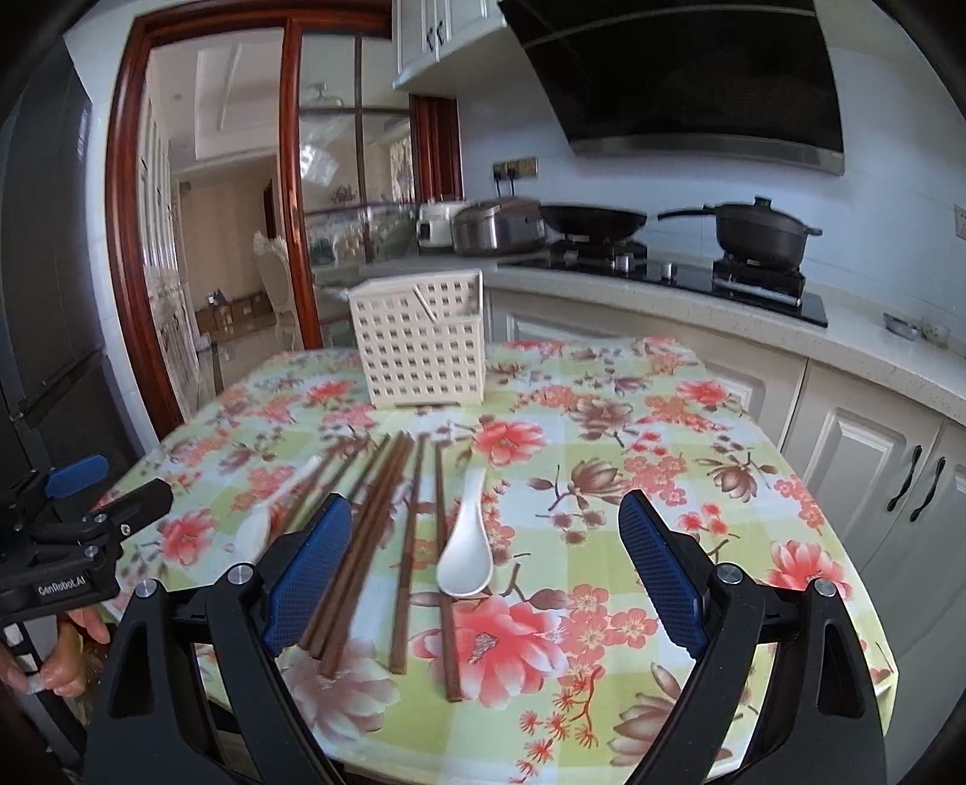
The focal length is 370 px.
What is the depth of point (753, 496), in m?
0.260
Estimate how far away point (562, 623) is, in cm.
19.1
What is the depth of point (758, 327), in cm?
45.0
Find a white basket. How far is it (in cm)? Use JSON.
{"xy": [423, 339], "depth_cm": 40.6}
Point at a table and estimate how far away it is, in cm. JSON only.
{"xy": [604, 387], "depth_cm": 46.6}
